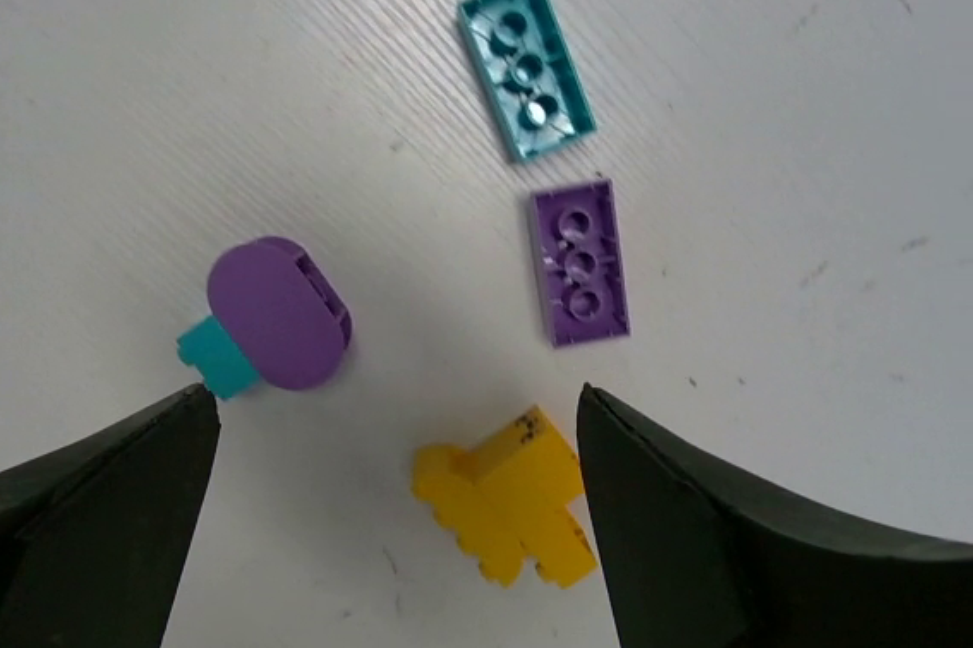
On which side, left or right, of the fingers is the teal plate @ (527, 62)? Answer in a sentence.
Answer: Compared with the jaws, the teal plate @ (527, 62) is off to the right.
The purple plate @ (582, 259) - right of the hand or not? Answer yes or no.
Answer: yes
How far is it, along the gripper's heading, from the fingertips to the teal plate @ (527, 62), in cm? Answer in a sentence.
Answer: Ignoring sideways offset, the teal plate @ (527, 62) is ahead of the fingertips along the approach axis by 15.8 cm.
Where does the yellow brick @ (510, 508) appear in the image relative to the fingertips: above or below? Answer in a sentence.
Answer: The yellow brick @ (510, 508) appears below the fingertips in the image.
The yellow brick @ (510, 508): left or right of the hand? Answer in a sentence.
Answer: In this image, the yellow brick @ (510, 508) sits on the gripper's right.
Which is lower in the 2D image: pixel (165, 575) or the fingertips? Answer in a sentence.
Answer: Pixel (165, 575) is lower in the 2D image.
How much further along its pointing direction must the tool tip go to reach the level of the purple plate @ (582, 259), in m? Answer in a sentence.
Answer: Measured along the approach axis, the fingertips are short of the purple plate @ (582, 259) by 0.113 m.
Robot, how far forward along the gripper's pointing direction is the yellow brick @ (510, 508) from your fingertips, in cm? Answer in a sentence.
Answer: The forward distance from the fingertips along the approach axis to the yellow brick @ (510, 508) is 3.6 cm.
